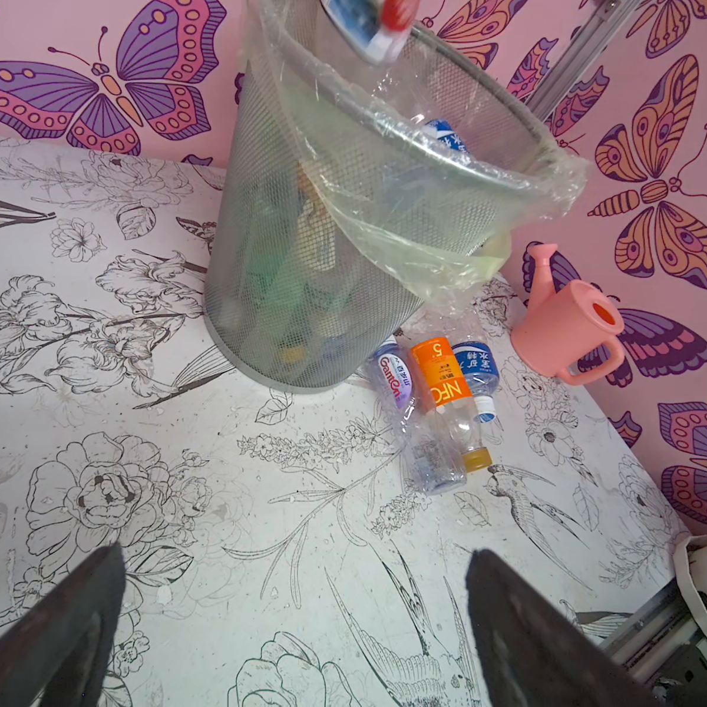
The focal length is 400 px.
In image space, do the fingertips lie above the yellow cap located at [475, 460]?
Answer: no
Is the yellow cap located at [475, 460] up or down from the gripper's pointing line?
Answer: down
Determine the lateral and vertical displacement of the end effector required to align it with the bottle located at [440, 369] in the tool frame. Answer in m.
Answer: right by 0.172 metres and down by 0.151 metres
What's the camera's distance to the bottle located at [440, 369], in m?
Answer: 0.478 metres
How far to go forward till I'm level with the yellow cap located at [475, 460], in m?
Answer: 0.278 metres
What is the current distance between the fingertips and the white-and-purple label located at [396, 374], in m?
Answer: 0.381 metres
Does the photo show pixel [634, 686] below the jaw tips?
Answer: yes
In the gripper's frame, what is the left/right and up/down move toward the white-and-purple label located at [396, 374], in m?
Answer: right by 0.114 metres and down by 0.145 metres
